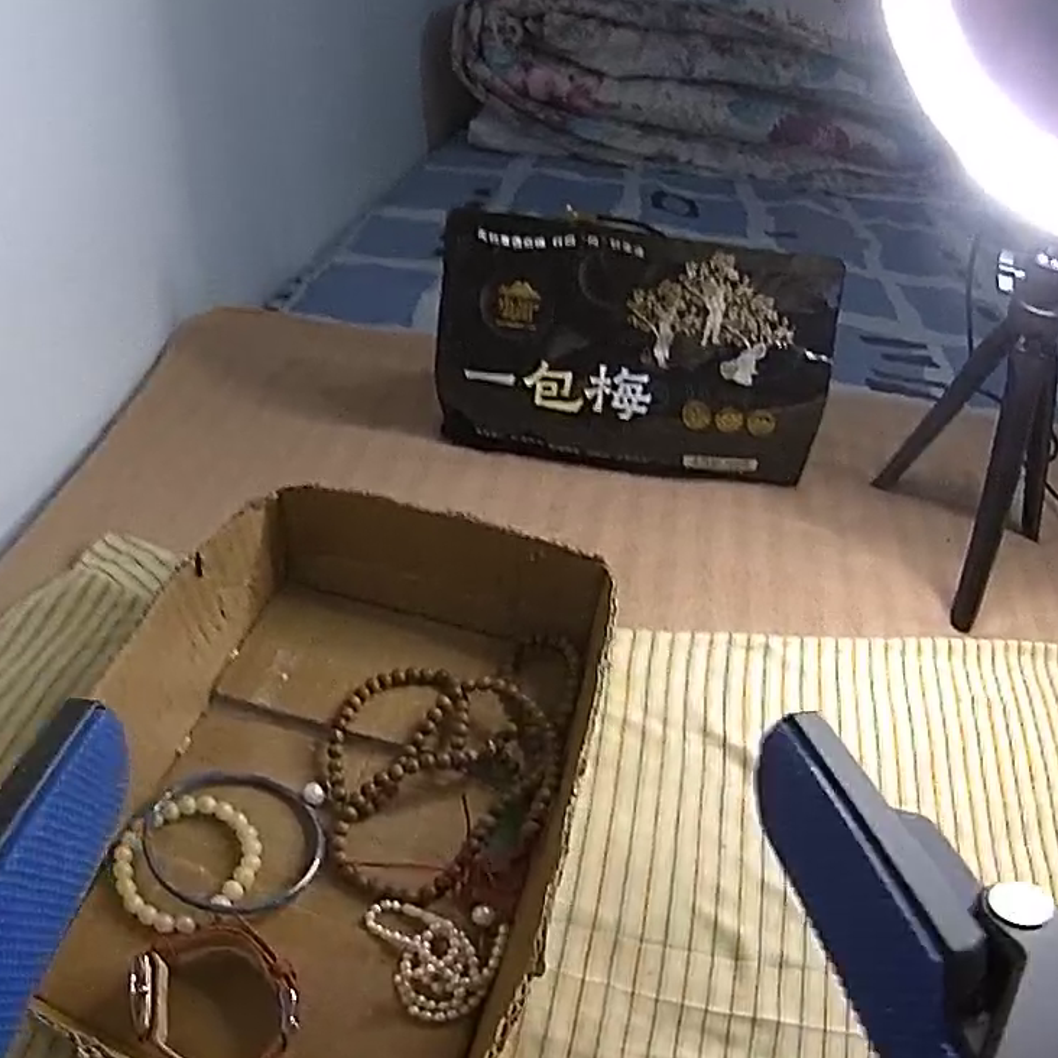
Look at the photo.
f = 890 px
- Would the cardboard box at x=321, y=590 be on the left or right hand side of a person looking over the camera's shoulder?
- left
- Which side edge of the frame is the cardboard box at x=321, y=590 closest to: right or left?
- left
